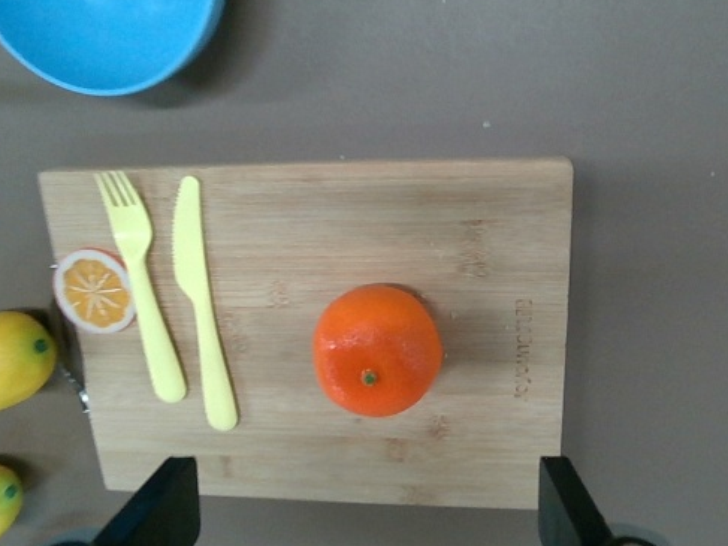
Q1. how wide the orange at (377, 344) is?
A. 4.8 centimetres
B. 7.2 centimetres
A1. B

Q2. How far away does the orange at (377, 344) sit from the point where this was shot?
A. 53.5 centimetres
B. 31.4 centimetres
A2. B

